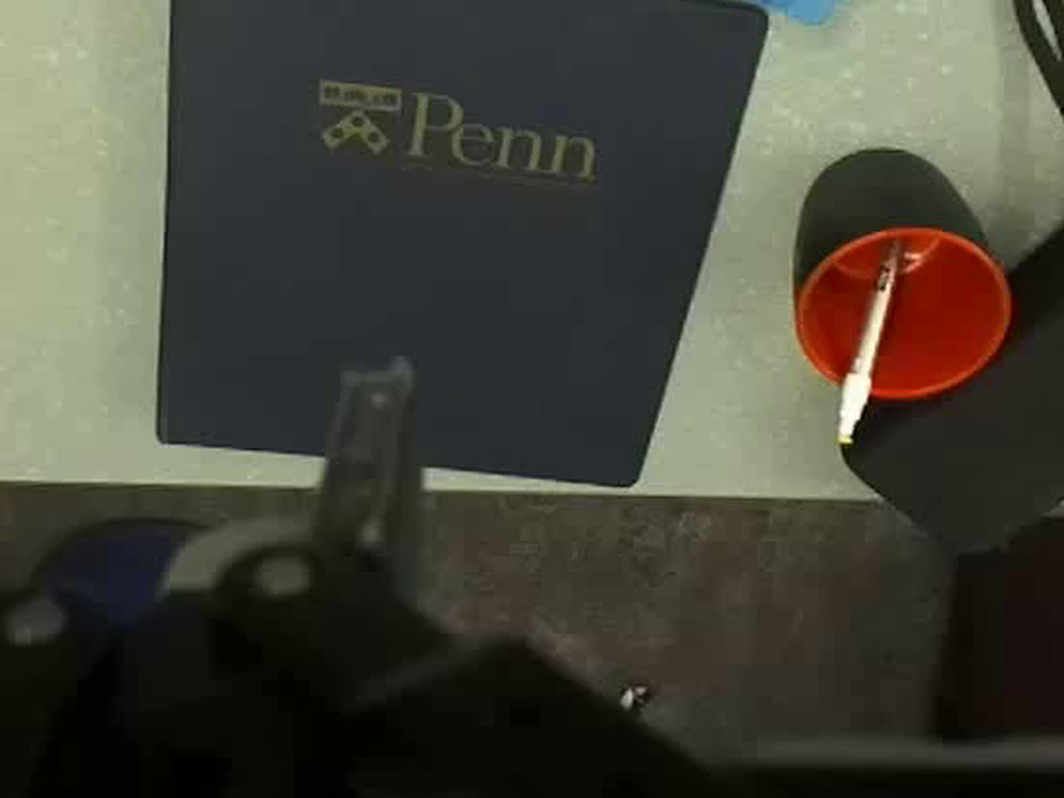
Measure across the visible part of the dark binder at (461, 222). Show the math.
Real size ~ 25.9 cm
Edges: (168, 168), (697, 267)
Size in the image = sqrt((697 - 168)**2 + (267 - 168)**2) = 538 px
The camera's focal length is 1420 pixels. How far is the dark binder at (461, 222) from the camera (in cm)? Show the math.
Distance = focal length * real size / size in the image = 1420 * 25.9 / 538 = 68.4 cm
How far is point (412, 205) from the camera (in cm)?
67.7
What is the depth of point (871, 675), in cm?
198.6
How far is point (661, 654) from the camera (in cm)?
199.6
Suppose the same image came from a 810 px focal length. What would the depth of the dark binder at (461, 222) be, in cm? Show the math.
Distance = focal length * real size / size in the image = 810 * 25.9 / 538 = 39.0 cm
